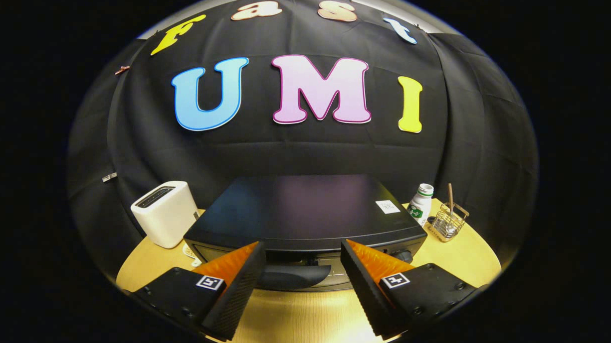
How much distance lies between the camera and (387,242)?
0.156 metres

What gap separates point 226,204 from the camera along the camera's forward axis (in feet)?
0.801

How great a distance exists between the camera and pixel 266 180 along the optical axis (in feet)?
1.105

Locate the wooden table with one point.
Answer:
[301,313]

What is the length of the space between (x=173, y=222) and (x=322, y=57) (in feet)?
2.622

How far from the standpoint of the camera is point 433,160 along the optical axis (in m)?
0.702

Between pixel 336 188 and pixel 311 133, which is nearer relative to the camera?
pixel 336 188

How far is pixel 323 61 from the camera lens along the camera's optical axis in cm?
47.0

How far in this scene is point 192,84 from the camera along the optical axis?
1.378 ft

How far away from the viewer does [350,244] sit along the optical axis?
12.7 centimetres

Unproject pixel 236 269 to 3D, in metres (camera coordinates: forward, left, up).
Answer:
(0.085, 0.047, -0.076)

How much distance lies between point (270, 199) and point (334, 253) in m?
0.150

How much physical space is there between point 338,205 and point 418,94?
76.3cm

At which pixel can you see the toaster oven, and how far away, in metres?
[306,209], 0.234 metres

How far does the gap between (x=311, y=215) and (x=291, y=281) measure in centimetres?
10.9

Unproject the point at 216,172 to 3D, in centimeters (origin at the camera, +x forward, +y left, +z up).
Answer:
(56.7, 34.3, -0.5)

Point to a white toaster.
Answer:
(165,213)

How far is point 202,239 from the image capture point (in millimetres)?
158

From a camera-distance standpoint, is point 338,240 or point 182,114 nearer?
point 338,240

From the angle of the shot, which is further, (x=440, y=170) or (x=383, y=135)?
(x=440, y=170)

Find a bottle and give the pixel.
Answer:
(421,204)
